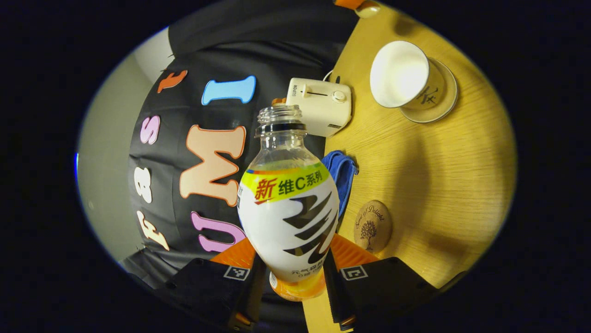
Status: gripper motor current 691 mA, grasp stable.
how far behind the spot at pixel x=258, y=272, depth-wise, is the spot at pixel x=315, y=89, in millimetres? Around 215 millimetres
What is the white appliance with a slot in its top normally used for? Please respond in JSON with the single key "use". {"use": "toasting bread"}
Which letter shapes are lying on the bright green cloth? The cloth beneath the letter shapes is black, not bright green.
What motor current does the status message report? 691 mA
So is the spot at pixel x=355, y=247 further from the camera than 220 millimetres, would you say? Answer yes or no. No
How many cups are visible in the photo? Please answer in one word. One
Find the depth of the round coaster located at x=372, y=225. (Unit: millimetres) Around 173 millimetres
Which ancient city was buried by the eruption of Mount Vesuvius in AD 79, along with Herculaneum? Pompeii
